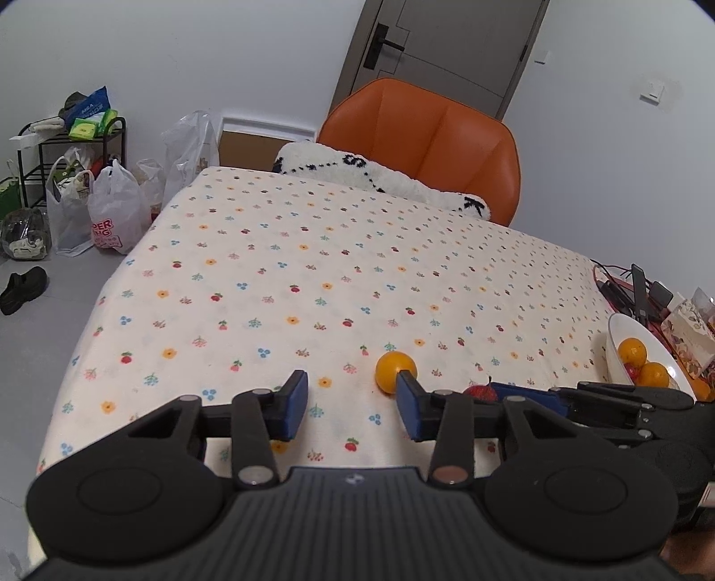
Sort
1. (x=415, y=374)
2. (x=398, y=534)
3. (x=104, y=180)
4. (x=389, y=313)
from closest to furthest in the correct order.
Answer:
(x=398, y=534)
(x=415, y=374)
(x=389, y=313)
(x=104, y=180)

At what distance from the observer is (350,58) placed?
3.979 ft

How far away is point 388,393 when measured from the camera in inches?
7.43

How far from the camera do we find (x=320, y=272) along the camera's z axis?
0.258 metres

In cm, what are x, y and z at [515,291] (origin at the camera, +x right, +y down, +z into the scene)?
(17.6, -0.8, 33.4)

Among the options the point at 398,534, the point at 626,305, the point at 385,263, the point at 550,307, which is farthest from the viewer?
the point at 626,305

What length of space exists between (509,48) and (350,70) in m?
0.859

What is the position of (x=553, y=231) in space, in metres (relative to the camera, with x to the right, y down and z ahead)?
(0.828, -0.280, 1.182)

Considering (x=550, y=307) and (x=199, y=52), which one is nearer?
(x=550, y=307)

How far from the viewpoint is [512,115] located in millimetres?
1407

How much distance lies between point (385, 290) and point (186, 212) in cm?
18.9

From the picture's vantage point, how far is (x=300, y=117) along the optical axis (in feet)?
4.559

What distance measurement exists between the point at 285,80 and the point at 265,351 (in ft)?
4.926

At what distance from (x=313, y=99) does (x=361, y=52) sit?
31.8 centimetres

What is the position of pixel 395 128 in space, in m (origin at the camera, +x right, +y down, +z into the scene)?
(0.097, -0.399, 0.705)

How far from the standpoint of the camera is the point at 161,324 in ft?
0.569

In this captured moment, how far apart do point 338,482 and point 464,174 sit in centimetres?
77.7

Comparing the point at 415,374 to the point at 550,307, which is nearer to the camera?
the point at 415,374

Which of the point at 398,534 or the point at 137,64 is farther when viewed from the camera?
the point at 137,64

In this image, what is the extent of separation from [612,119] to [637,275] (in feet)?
3.093

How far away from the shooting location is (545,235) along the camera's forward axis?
4.015 ft

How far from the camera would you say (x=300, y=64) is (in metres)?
1.210

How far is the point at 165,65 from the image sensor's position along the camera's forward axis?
1.054 meters
